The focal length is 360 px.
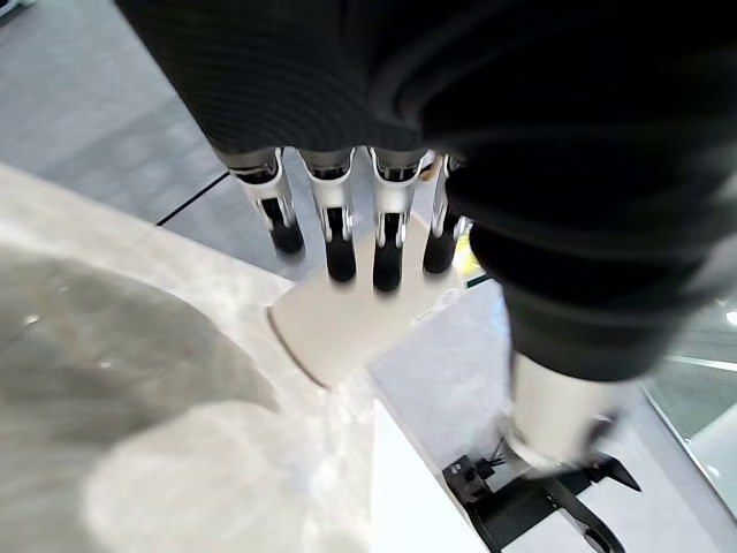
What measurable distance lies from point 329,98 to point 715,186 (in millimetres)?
70

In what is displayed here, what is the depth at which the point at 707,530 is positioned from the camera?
547 millimetres

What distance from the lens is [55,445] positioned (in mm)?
88

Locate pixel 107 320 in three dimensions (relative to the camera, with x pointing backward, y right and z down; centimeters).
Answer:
(-12.9, -9.6, 0.9)

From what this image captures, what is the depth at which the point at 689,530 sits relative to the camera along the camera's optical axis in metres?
0.548

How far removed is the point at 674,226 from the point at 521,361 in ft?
0.345

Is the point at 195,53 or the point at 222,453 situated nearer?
the point at 195,53

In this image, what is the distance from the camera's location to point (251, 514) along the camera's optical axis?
132 millimetres

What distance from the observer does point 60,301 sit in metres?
0.117

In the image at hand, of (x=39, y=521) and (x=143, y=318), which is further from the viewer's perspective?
(x=143, y=318)

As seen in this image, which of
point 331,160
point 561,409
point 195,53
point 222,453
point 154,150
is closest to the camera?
point 195,53

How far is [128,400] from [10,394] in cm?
3.2

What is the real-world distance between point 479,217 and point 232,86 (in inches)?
2.21

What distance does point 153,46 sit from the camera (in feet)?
0.202

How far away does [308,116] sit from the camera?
0.244 feet

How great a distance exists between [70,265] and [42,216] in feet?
0.091

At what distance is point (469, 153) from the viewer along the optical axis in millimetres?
65

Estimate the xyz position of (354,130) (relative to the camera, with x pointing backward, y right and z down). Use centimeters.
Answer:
(-7.8, -0.5, -3.6)

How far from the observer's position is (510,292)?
0.337 ft

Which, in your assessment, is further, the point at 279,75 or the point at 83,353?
the point at 83,353

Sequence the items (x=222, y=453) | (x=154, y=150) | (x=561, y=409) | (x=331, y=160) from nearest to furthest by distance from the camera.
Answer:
(x=331, y=160) → (x=222, y=453) → (x=561, y=409) → (x=154, y=150)

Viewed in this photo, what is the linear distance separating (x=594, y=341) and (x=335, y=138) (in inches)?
3.79

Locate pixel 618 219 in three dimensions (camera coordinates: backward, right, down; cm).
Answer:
(-6.6, 4.5, -1.4)
